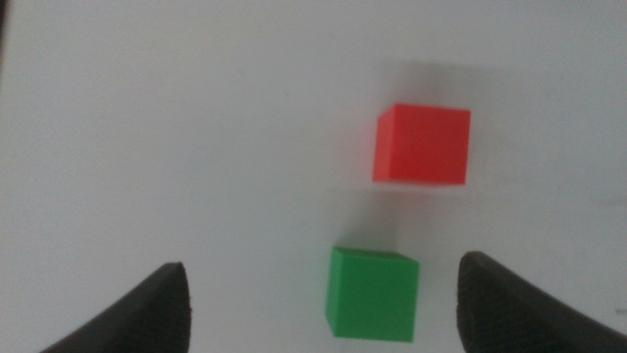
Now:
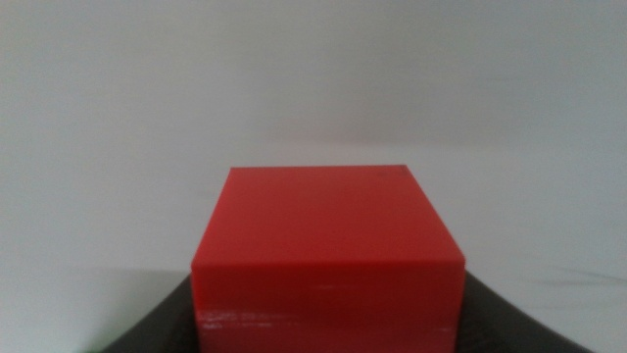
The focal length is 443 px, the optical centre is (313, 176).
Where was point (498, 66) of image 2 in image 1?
[552, 90]
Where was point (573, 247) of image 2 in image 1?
[601, 184]
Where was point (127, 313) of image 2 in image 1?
[361, 218]
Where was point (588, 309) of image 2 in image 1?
[616, 222]
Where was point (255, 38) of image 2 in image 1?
[441, 71]
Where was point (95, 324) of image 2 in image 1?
[341, 225]
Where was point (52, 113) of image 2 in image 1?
[338, 102]
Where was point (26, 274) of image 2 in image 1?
[306, 191]
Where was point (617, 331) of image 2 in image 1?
out of view
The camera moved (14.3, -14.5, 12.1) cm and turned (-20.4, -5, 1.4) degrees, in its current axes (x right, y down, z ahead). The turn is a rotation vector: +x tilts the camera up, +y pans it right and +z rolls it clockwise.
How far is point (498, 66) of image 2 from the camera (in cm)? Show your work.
Same point in image 1: (552, 90)
Lens distortion: small
Corrected for the turn = (552, 90) rotated by (20.4, 5, -1.4) degrees = (644, -114)
Shift in y = -114 - 66 = -180 px
Pixels from centre = -114 - 176 = -290 px
Depth = (focal length * move down - pixels from centre * move ahead) / shift = (443 * (-14.5) - (-290) * 12.1) / (-180) = (-6423.5 - (-3509)) / (-180) = -2914.5 / (-180) = 16.2 cm
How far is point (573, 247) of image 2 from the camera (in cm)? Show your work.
Same point in image 1: (601, 184)
Lens distortion: small
Corrected for the turn = (601, 184) rotated by (20.4, 5, -1.4) degrees = (679, 6)
Shift in y = 6 - 247 = -241 px
Pixels from centre = 6 - 176 = -170 px
Depth = (focal length * move down - pixels from centre * move ahead) / shift = (443 * (-14.5) - (-170) * 12.1) / (-241) = (-6423.5 - (-2057)) / (-241) = -4366.5 / (-241) = 18.1 cm
